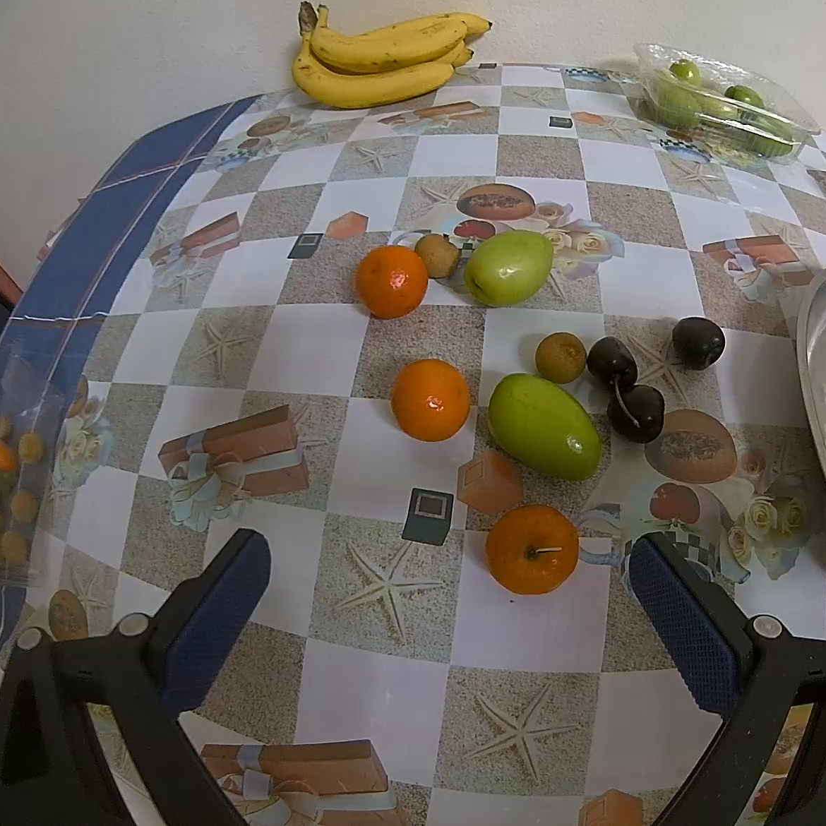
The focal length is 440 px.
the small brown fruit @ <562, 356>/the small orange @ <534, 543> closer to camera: the small orange
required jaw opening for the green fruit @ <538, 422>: 3.5 cm
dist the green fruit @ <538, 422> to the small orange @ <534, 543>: 4.9 cm
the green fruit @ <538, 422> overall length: 5.3 cm
